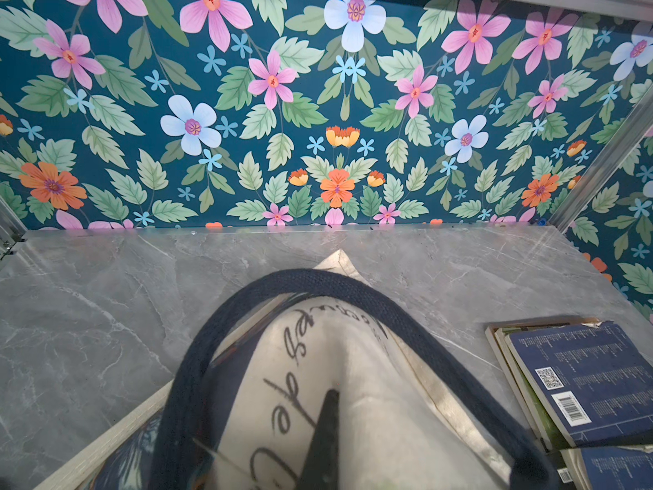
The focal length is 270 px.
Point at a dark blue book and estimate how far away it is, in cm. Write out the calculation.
Location: (605, 397)
Opposite edges: (596, 327), (607, 438)
Span in pixels = √((607 − 596)² + (438 − 327)²) = 112 px
Real span ≈ 15.9 cm
Depth = focal length × real span ÷ span in pixels = 270 × 15.9 ÷ 112 = 38.3 cm
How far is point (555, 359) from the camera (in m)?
0.38
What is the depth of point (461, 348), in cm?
43.0
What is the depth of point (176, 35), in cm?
37.5
